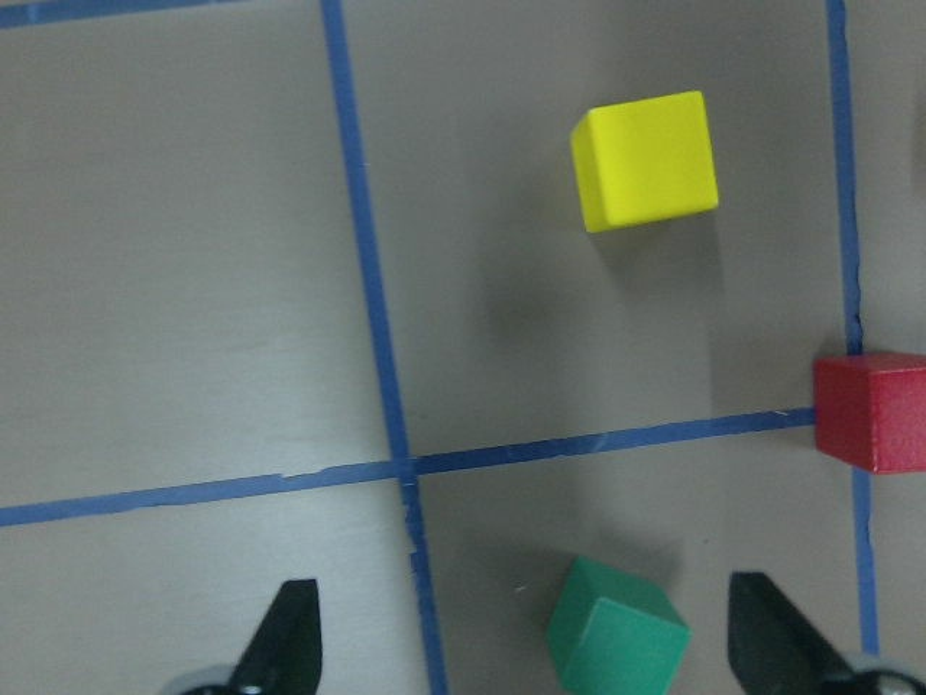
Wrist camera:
For the jaws to reach the red block, they need to travel 21.1 centimeters to the right, 0.7 centimeters up and 21.7 centimeters forward.
